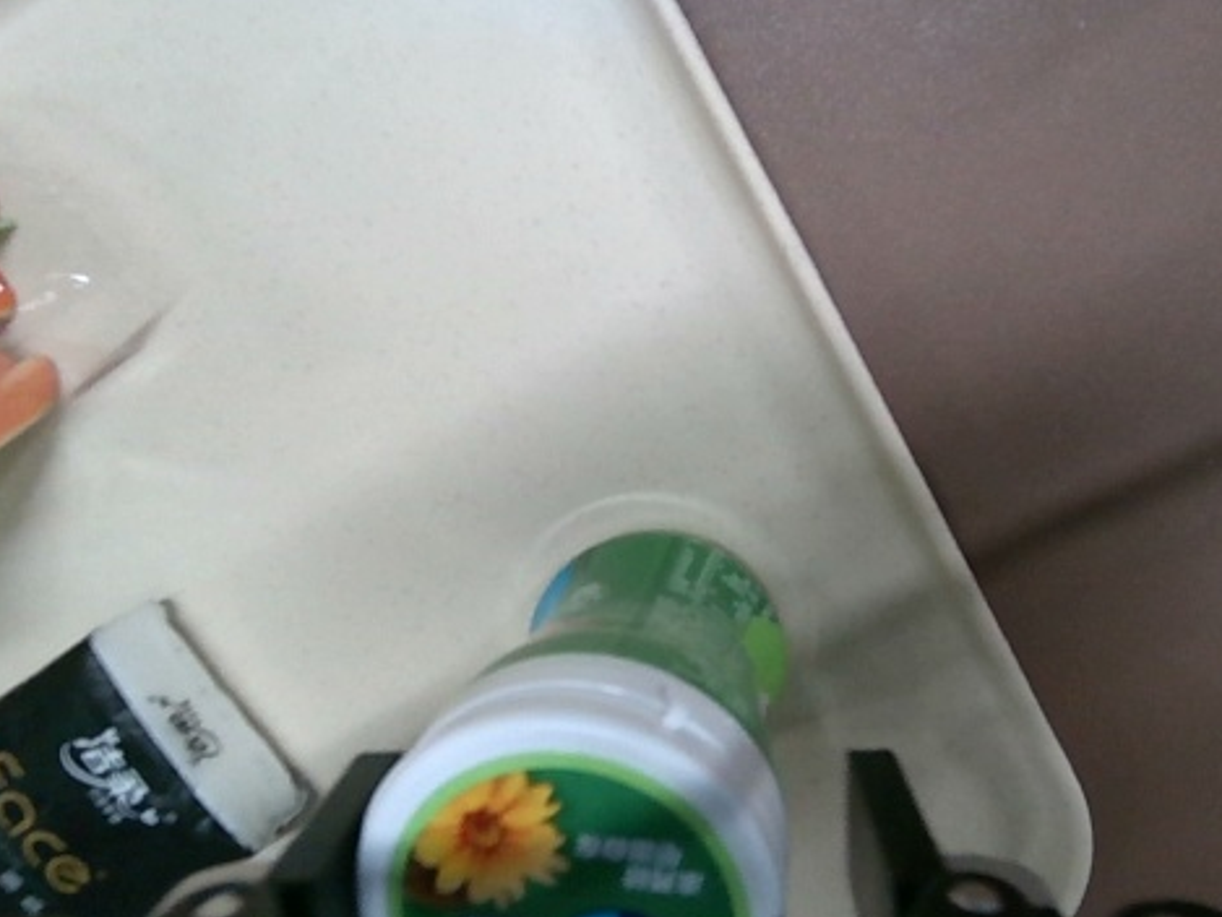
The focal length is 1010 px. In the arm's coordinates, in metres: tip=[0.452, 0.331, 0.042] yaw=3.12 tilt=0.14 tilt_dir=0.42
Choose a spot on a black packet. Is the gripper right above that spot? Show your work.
Black packet: at (74, 788)
Going straight down, the gripper lands at: (633, 781)
Gap right in the picture ≈ -0.114 m
Gap up in the picture ≈ -0.019 m
Picture right, in the arm's axes = (cos(yaw), sin(yaw)) = (cos(3.12), sin(3.12)) = (-1.000, 0.022)
Picture up, in the arm's axes = (-sin(yaw), cos(yaw)) = (-0.022, -1.000)
Move = gap right × picture right + gap up × picture up = -0.114 × (-1.000, 0.022) + (-0.019) × (-0.022, -1.000) = (0.114, 0.016) m
New position = tip + move = (0.452, 0.331) + (0.114, 0.016) = (0.566, 0.347) m
Distance to move = √(0.114² + 0.016²) = 0.115 m
Lined up (within 0.02 m)? 0.115 ≥ 0.02, so no
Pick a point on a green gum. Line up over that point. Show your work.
Green gum: at (595, 811)
Going straight down, the gripper lands at: (633, 781)
Gap right in the picture ≈ 0.002 m
Gap up in the picture ≈ 0.014 m (as if seen from straight overhead; perspective puts the point's pixel below the landing spot)
Picture right, in the arm's axes = (cos(yaw), sin(yaw)) = (cos(3.12), sin(3.12)) = (-1.000, 0.022)
Picture up, in the arm's axes = (-sin(yaw), cos(yaw)) = (-0.022, -1.000)
Move = gap right × picture right + gap up × picture up = 0.002 × (-1.000, 0.022) + 0.014 × (-0.022, -1.000) = (-0.002, -0.014) m
New position = tip + move = (0.452, 0.331) + (-0.002, -0.014) = (0.450, 0.317) m
Distance to move = √((-0.002)² + (-0.014)²) = 0.014 m
Lined up before the move (within 0.02 m)? 0.014 < 0.02, so yes
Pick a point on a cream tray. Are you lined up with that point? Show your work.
Cream tray: at (376, 201)
Going straight down, the gripper lands at: (633, 781)
Gap right in the picture ≈ -0.057 m
Gap up in the picture ≈ 0.090 m
Picture right, in the arm's axes = (cos(yaw), sin(yaw)) = (cos(3.12), sin(3.12)) = (-1.000, 0.022)
Picture up, in the arm's axes = (-sin(yaw), cos(yaw)) = (-0.022, -1.000)
Move = gap right × picture right + gap up × picture up = -0.057 × (-1.000, 0.022) + 0.090 × (-0.022, -1.000) = (0.055, -0.091) m
New position = tip + move = (0.452, 0.331) + (0.055, -0.091) = (0.507, 0.240) m
Distance to move = √(0.055² + (-0.091)²) = 0.106 m
Lined up (within 0.02 m)? 0.106 ≥ 0.02, so no
